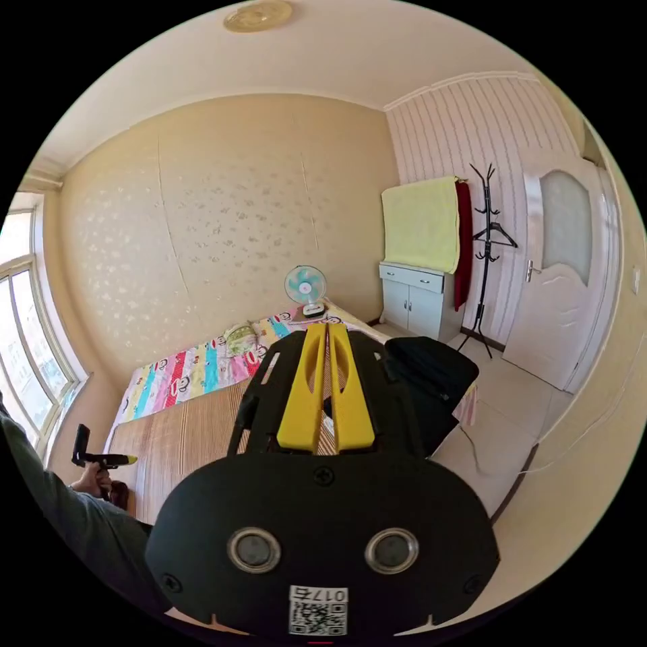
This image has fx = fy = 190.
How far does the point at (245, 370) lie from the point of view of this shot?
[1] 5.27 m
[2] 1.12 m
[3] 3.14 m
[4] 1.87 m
2
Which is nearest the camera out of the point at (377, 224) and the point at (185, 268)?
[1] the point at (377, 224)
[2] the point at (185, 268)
2
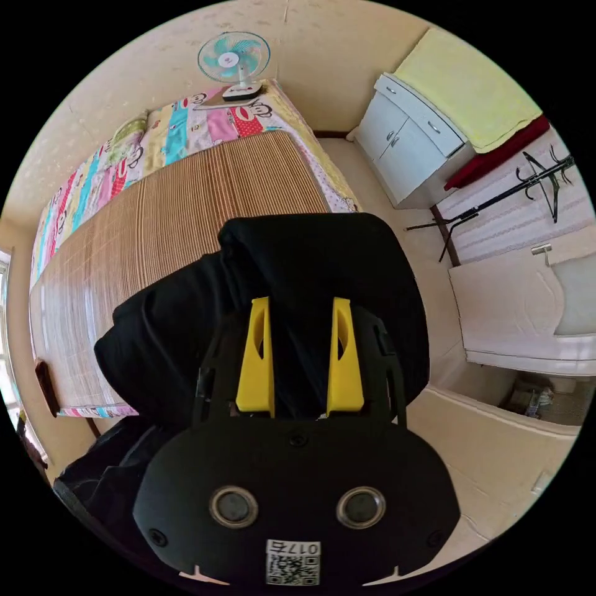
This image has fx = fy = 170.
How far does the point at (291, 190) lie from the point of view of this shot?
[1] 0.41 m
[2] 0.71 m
1
